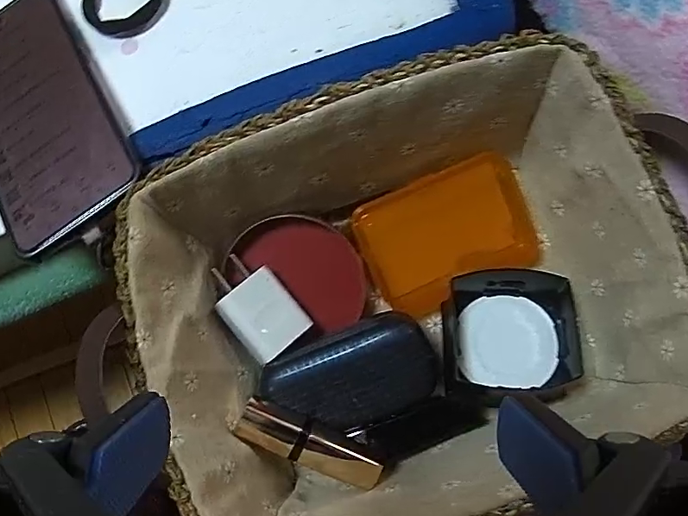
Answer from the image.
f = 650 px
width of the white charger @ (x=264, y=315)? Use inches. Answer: 1.4 inches.
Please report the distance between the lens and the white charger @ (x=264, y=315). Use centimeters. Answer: 31.6 centimeters.
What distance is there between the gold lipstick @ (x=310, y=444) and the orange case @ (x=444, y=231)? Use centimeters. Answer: 12.7 centimeters.
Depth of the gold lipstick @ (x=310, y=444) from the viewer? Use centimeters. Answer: 29.2 centimeters.
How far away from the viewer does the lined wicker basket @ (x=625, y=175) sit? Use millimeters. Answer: 264 millimeters.
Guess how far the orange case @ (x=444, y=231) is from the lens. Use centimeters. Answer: 33.0 centimeters.
